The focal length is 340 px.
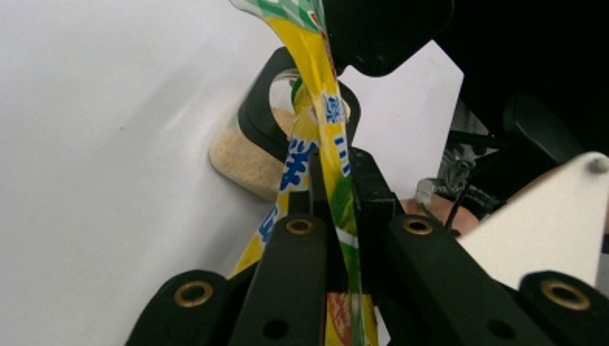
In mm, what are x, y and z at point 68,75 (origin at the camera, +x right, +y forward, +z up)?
(-158, 222, 65)

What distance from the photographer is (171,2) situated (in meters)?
0.28

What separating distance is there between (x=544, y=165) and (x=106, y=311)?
457 mm

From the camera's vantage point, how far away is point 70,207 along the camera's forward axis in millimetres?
202

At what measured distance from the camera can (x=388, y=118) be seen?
37.6cm

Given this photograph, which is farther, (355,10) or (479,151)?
(479,151)

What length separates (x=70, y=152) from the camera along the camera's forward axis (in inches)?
8.26

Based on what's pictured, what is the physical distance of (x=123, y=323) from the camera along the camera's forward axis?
0.20 m

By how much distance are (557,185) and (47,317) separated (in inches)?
9.71

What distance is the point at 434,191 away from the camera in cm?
24.3

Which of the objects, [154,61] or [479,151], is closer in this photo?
[154,61]

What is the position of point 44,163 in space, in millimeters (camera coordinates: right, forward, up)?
(-157, 201, 6)

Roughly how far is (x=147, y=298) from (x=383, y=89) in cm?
31.2

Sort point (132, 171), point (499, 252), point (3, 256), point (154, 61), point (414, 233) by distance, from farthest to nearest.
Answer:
point (154, 61), point (132, 171), point (3, 256), point (499, 252), point (414, 233)

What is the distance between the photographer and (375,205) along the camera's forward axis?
0.08 metres

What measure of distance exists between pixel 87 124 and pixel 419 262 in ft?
0.76

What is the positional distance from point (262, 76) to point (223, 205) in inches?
4.02

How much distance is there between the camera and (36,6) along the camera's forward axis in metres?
0.22

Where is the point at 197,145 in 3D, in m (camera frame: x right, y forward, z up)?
(-0.081, 0.254, 0.021)

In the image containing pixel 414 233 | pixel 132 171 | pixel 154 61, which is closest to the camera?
pixel 414 233

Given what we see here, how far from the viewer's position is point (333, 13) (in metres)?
0.21

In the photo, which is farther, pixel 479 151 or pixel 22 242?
pixel 479 151

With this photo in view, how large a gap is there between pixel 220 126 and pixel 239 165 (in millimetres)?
46
